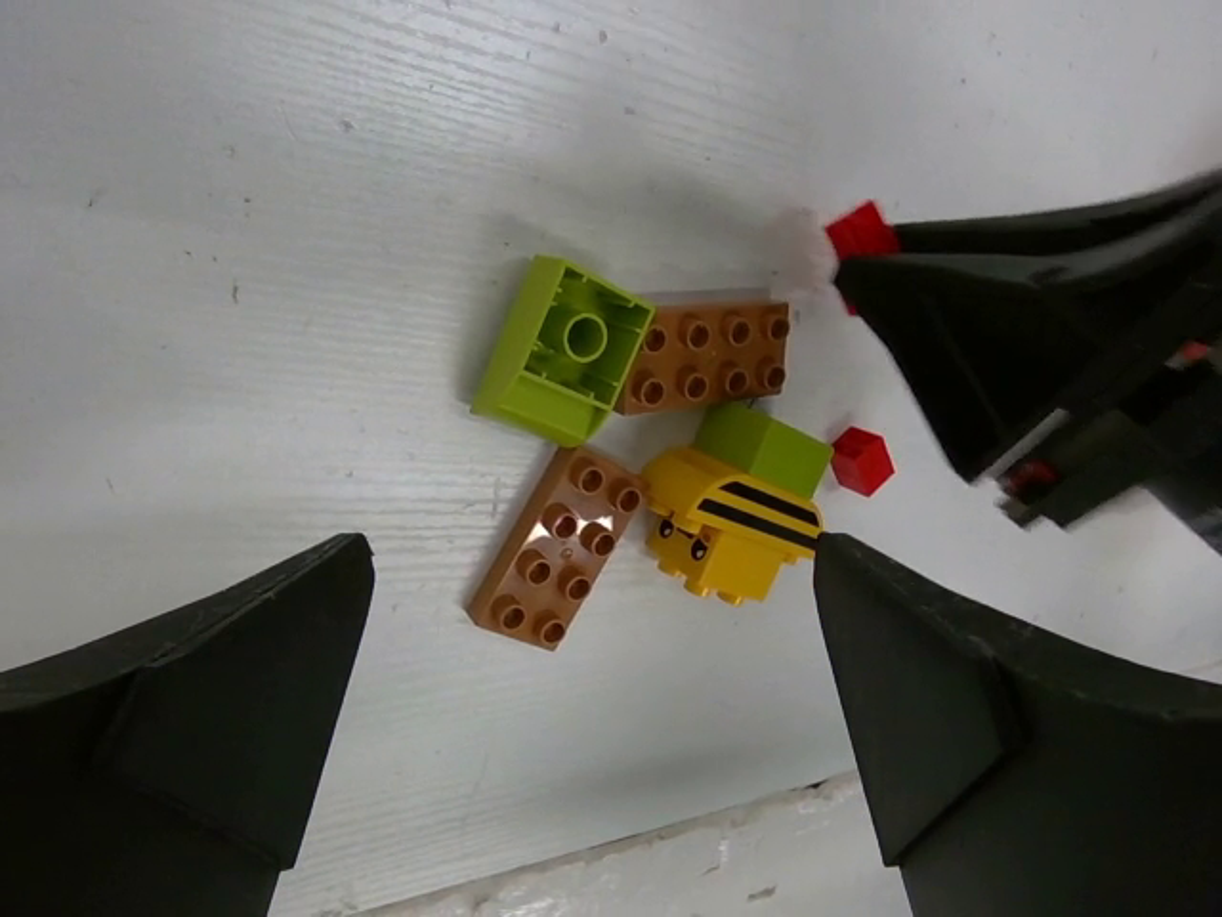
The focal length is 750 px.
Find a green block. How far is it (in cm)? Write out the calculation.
Position in the image: (575, 329)
Opposite edges: (531, 430), (597, 278)
Size in pixels = sqrt((597 - 531)^2 + (430 - 278)^2) = 166 px
Actual size: about 4.5 cm
Depth = focal length * actual size / size in pixels = 750 * 4.5 / 166 = 20.3 cm
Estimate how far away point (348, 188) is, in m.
0.180
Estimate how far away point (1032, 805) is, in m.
0.072
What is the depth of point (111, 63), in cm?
15.1
